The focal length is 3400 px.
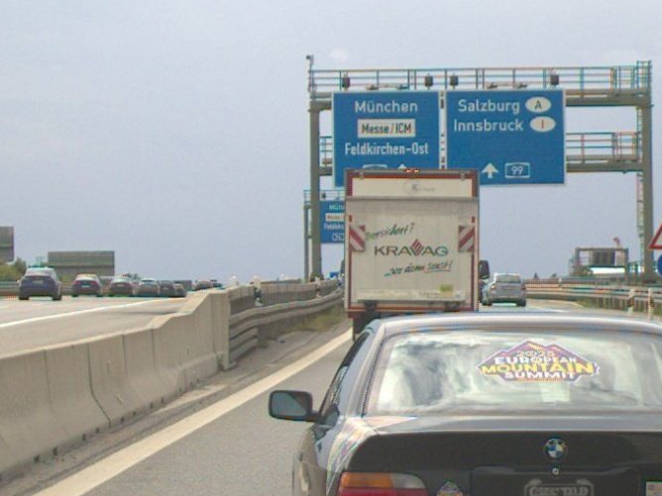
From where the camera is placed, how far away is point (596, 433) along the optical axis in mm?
11101

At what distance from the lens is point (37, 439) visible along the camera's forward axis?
977 inches

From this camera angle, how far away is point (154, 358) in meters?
35.0

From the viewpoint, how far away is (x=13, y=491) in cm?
2247

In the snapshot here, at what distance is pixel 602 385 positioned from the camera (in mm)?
11601

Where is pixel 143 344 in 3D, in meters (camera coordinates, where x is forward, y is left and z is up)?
(33.81, 1.87, -0.95)

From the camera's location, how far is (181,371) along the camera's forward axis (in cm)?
3810

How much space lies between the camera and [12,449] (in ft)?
76.8

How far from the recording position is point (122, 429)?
29903 mm

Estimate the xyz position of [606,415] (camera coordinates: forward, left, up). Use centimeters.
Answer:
(1335, -109, -66)

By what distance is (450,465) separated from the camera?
36.3 ft

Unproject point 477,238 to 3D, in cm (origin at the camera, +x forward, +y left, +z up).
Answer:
(5462, -235, 15)
